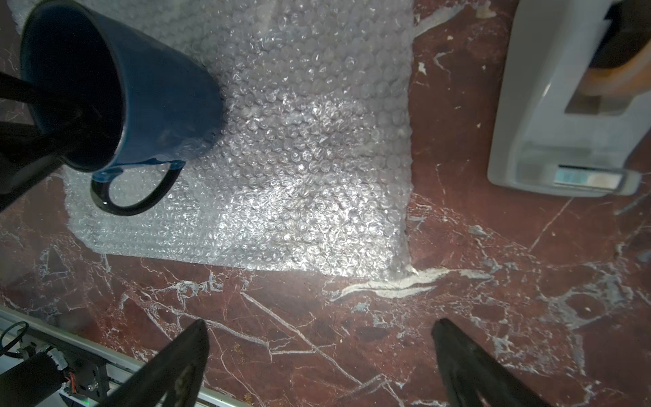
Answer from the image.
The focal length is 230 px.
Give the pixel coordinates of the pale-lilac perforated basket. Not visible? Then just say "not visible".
not visible

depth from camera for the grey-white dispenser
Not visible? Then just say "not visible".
11.3 cm

